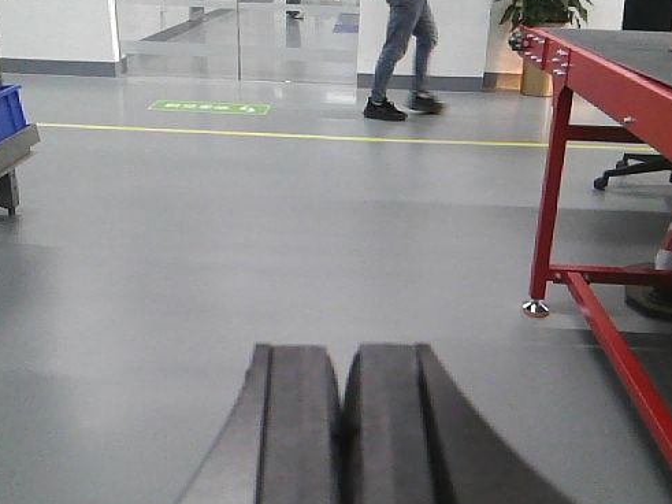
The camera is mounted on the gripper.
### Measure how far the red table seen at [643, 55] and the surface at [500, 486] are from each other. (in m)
The segment joining the red table seen at [643, 55] and the surface at [500, 486] has a length of 1.83 metres.

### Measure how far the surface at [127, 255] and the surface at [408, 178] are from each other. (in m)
The segment joining the surface at [127, 255] and the surface at [408, 178] has a length of 1.37 metres.

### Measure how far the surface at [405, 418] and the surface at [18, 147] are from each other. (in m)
The segment joining the surface at [405, 418] and the surface at [18, 147] has a length of 2.47 metres.

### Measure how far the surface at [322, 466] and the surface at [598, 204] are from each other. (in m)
The segment joining the surface at [322, 466] and the surface at [598, 204] has a length of 3.00 metres.

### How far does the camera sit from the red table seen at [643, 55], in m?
The red table seen at [643, 55] is at a depth of 1.66 metres.

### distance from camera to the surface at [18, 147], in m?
Measured from the camera, the surface at [18, 147] is 2.28 metres away.

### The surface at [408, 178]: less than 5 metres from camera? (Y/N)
Y

